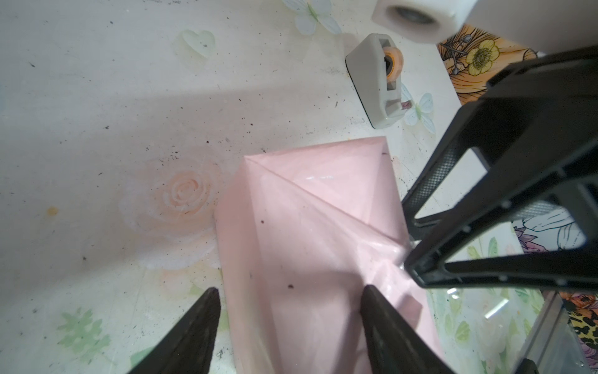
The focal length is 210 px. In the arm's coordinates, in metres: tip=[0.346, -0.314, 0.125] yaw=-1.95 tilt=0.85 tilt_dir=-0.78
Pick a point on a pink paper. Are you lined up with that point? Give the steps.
Pink paper: pixel (312, 229)
Spot straight below the gripper: (289, 301)
Gap right in the picture: about 0.002 m
Gap up in the picture: about 0.029 m
Picture right, in the arm's axes = (cos(yaw), sin(yaw)) = (cos(-1.95), sin(-1.95)) = (-0.370, -0.929)
Picture up, in the arm's axes = (-sin(yaw), cos(yaw)) = (0.929, -0.370)
Move = gap right * picture right + gap up * picture up = 0.002 * (-0.370, -0.929) + 0.029 * (0.929, -0.370) = (0.026, -0.013) m
Target = tip + move = (0.346, -0.314) + (0.026, -0.013) = (0.372, -0.327) m
Length of the move = sqrt(0.026^2 + (-0.013)^2) = 0.029 m
Lined up (within 0.02 m)? 0.029 >= 0.02, so no
